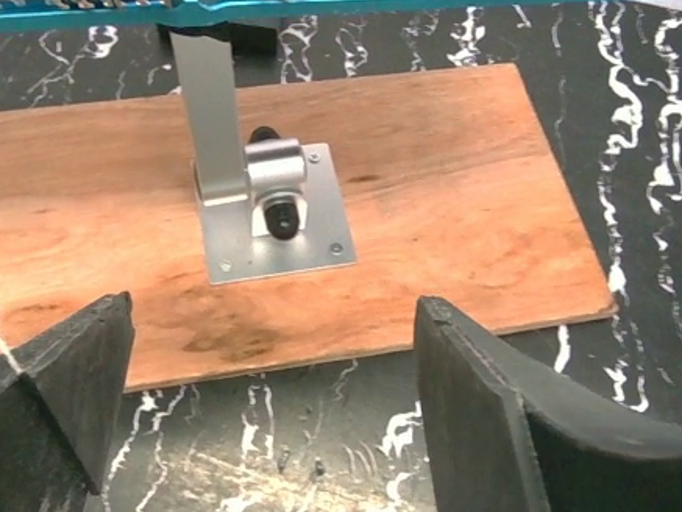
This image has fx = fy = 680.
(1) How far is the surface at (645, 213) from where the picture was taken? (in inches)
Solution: 20.5 in from the camera.
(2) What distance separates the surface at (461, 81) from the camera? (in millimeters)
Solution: Roughly 544 mm.
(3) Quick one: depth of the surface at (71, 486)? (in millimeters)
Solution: It's roughly 109 mm from the lens.
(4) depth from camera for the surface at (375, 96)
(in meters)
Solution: 0.527 m from the camera.
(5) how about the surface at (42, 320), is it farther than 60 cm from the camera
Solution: no
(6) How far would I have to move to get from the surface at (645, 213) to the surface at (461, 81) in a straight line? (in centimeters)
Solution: My estimate is 17.2 cm.
